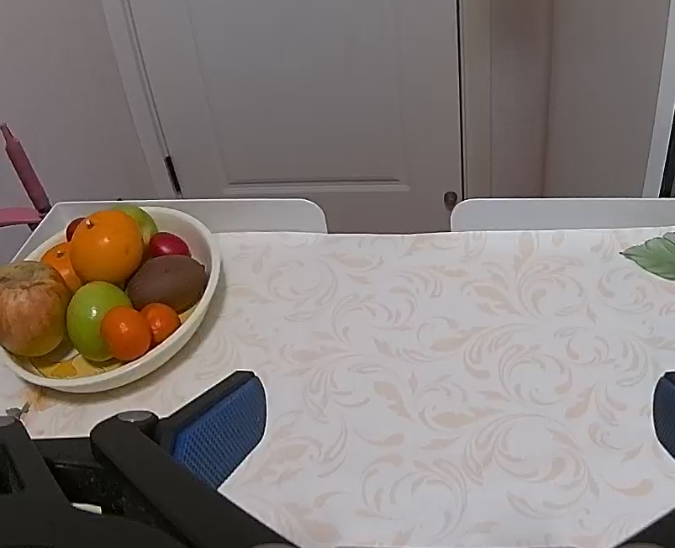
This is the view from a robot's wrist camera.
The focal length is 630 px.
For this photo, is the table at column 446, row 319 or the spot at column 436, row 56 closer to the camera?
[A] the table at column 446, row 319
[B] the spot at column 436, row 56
A
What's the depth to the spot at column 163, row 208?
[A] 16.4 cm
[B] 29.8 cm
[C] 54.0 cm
C
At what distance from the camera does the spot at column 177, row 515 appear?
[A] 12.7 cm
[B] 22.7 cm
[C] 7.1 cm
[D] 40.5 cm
C
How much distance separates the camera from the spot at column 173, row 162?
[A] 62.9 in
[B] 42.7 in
A
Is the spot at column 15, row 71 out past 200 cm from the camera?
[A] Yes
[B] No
B
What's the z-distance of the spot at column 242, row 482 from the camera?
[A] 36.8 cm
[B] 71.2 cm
A
